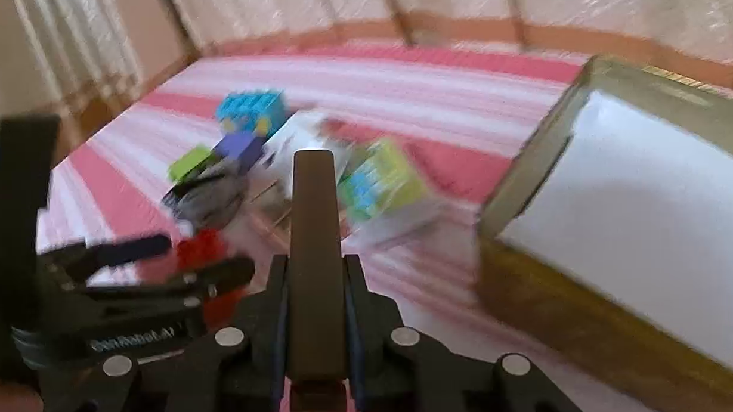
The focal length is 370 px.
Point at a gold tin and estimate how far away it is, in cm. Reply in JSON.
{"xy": [606, 268], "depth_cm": 13.4}
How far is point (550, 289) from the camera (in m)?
0.109
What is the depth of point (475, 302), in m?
0.160
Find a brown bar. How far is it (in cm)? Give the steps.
Pixel: (315, 237)
Opposite edges: (288, 285), (345, 285)
Size in the image = 345 - 288 = 57 px
Actual size ≈ 1.6 cm
Distance from the camera = focal length * actual size / size in the image = 370 * 1.6 / 57 = 10.4 cm
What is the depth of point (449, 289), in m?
0.171
